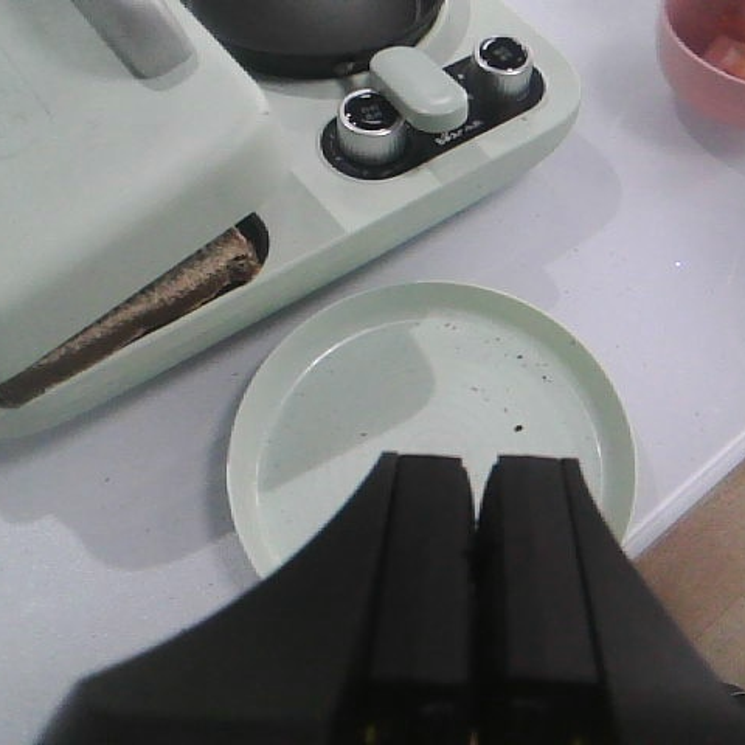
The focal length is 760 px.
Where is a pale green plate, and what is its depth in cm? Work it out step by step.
Position in the image: (436, 368)
Opposite edges: (231, 441), (618, 399)
Apparent span = √((618 - 231)² + (441 - 399)²) = 389 px
Physical span ≈ 18.2 cm
Distance from the camera = focal length · physical span / apparent span = 760 · 18.2 / 389 = 35.6 cm
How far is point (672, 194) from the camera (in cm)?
47.6
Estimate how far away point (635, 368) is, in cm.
40.5
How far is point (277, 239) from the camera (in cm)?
35.1
